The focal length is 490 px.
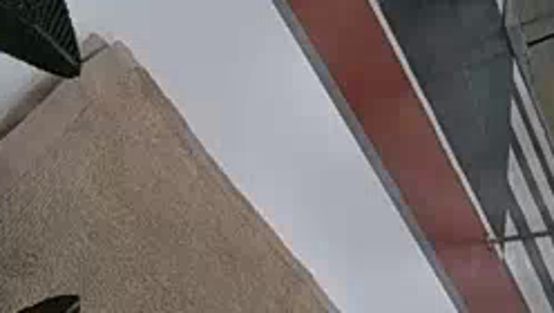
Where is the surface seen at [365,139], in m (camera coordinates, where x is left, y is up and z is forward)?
(-0.411, 0.077, 2.291)

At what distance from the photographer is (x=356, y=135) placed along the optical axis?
2.219 metres

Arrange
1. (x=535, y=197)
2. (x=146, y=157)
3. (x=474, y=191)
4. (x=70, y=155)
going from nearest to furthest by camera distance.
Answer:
(x=70, y=155), (x=146, y=157), (x=474, y=191), (x=535, y=197)

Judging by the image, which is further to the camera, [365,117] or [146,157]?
[365,117]

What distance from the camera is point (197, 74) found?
319 millimetres

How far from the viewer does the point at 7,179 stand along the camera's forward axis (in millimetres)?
206

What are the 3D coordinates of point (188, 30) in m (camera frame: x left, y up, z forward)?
(0.059, 0.083, 0.324)

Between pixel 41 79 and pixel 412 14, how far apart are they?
3.424 m

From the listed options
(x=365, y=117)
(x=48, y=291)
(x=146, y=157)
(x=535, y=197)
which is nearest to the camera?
(x=48, y=291)

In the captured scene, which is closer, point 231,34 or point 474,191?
point 231,34

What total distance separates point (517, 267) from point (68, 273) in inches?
165.42

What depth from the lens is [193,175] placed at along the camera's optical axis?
0.959ft

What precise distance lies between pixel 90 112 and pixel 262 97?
148 mm

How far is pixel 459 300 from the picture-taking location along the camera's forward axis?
2.709 m

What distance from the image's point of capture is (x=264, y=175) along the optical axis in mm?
347

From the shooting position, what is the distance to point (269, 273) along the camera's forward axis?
32.1cm

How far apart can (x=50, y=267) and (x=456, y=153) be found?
11.157 ft

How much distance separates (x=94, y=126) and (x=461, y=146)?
11.425 ft

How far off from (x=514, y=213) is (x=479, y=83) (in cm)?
116.2

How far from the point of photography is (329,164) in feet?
1.377

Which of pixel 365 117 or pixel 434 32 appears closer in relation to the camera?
pixel 365 117

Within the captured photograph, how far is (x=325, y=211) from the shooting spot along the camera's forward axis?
1.297 ft

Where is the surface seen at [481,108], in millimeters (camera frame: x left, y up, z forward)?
(-1717, 402, 4136)
